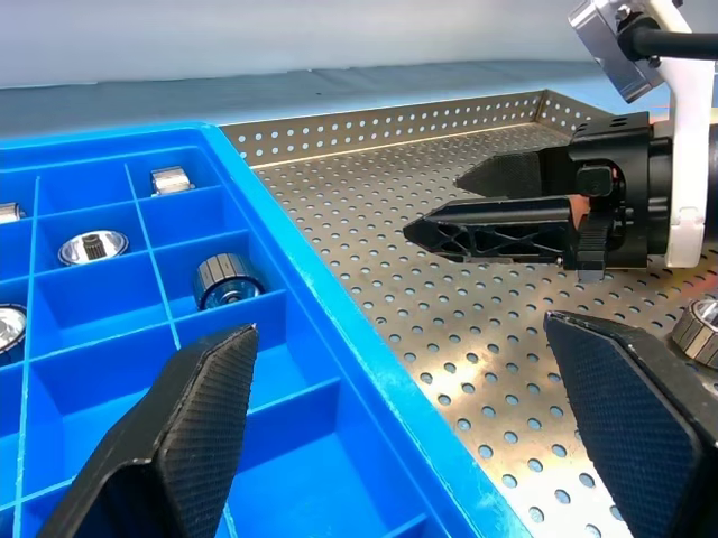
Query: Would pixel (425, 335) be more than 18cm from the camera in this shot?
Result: yes
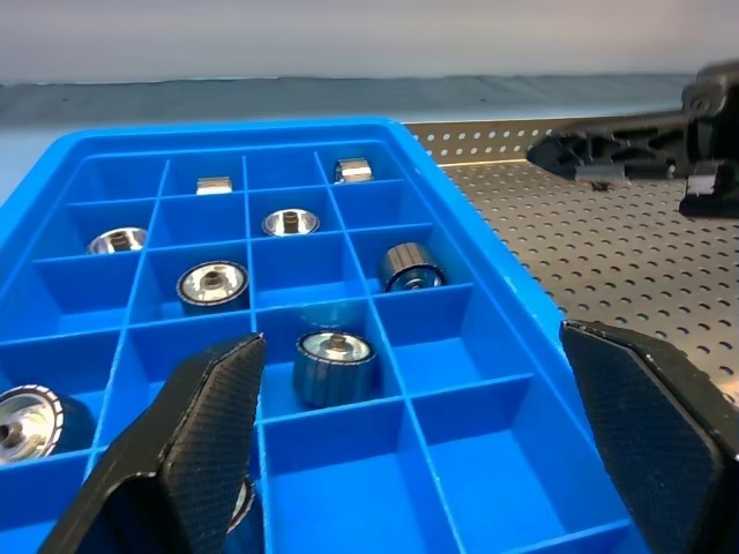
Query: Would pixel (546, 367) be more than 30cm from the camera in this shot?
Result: no
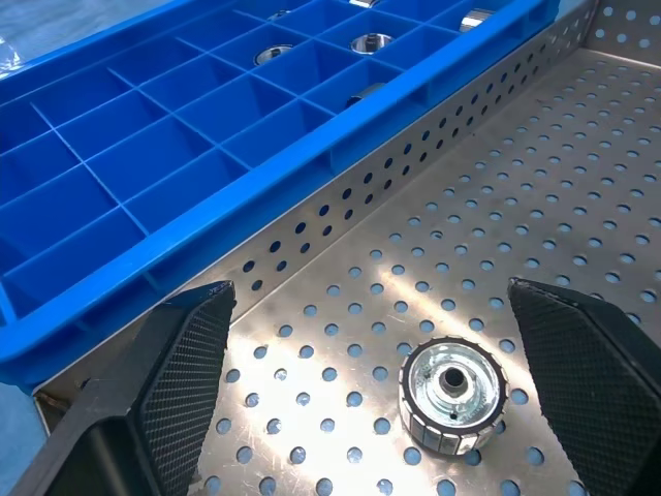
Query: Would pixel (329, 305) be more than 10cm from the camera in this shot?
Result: yes
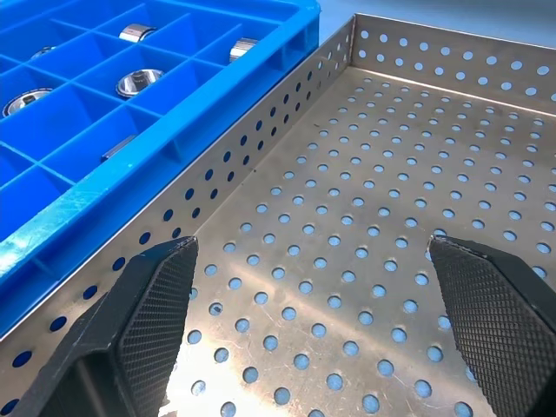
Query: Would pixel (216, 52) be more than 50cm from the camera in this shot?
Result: no
